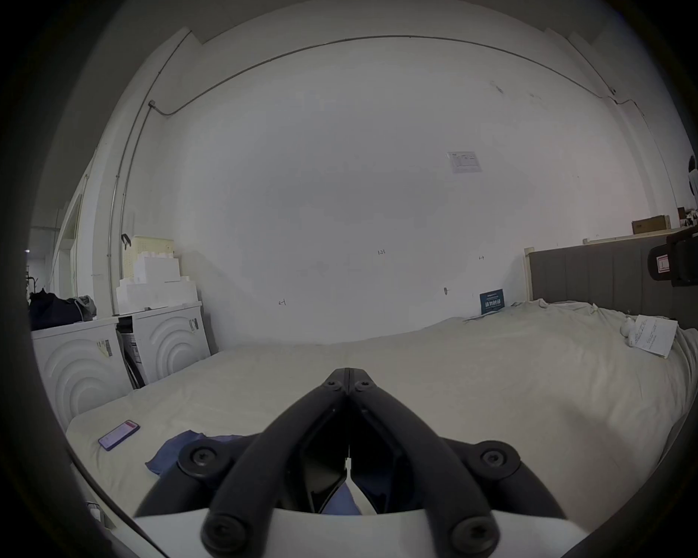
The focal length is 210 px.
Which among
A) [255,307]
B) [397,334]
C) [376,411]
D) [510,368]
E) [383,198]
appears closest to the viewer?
[376,411]

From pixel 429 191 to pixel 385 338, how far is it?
2.946 ft

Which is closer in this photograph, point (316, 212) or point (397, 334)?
point (397, 334)

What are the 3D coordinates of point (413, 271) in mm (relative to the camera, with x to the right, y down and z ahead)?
(374, -45, 1178)

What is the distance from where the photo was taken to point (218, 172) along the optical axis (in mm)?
1313

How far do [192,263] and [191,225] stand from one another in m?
0.317

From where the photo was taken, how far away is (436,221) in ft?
3.797

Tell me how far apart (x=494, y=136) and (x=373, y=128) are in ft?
3.046

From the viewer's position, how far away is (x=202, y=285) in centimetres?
134.8

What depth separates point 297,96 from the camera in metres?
1.230

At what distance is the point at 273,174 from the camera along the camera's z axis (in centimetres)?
126.0

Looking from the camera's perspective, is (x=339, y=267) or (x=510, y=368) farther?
(x=339, y=267)

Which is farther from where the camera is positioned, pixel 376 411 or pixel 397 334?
pixel 397 334

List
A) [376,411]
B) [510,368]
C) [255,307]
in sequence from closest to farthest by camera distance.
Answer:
[376,411] < [510,368] < [255,307]

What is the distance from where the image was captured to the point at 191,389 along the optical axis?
0.604 meters

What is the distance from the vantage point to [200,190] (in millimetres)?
1337

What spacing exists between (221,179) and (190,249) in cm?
59.5

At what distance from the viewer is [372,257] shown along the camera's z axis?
1202 mm

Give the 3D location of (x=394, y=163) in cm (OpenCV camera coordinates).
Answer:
(28.2, -72.2, 117.4)

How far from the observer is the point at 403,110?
3.770 feet

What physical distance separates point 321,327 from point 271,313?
342 mm

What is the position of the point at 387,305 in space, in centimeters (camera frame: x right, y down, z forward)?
(22.2, 15.5, 119.6)

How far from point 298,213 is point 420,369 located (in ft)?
3.555
